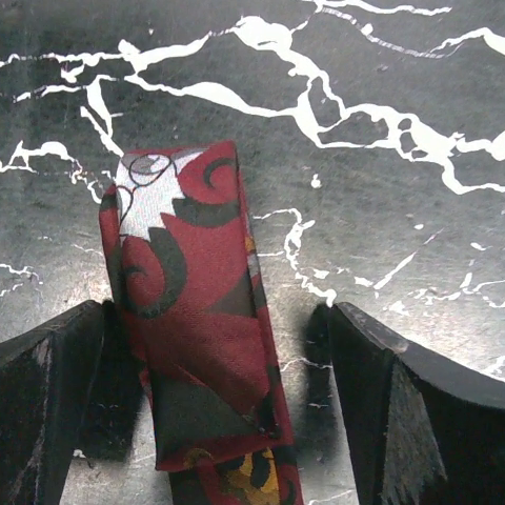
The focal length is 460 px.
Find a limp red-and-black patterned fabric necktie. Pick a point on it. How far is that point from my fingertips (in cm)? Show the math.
Where the fingertips would meet: at (213, 311), depth ~ 14.9 cm
Limp red-and-black patterned fabric necktie: at (179, 246), depth ~ 11.6 cm
Forward = object depth - fingertip depth = 11.6 - 14.9 = -3.3 cm
Right of the fingertips ~ -0.7 cm
Down from the fingertips ~ -2.0 cm
Straight-line distance = sqrt(forward**2 + right**2 + down**2) = sqrt((-3.3)**2 + (-0.7)**2 + (-2.0)**2) = 3.9 cm
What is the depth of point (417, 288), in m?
0.158
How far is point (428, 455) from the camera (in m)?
0.073
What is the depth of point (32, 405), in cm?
9.7
